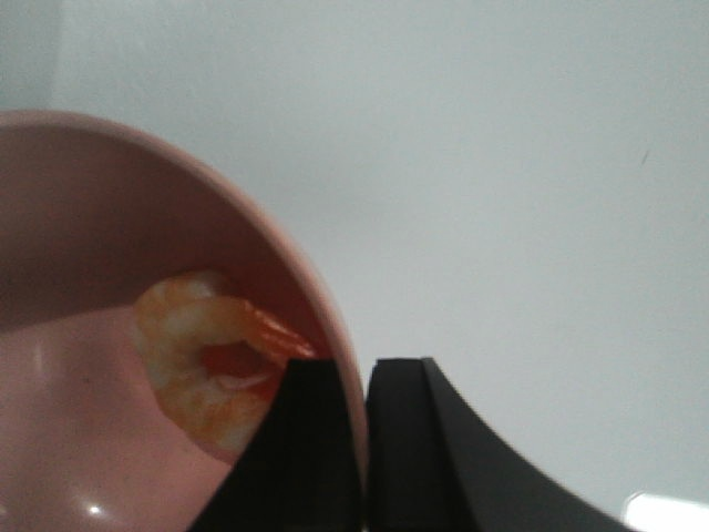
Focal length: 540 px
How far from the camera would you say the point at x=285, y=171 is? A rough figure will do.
approx. 27 centimeters

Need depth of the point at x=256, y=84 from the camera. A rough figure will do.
approx. 27 centimeters

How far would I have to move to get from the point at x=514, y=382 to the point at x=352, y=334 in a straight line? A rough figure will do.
approx. 9 centimeters

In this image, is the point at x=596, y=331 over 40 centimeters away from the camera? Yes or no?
no

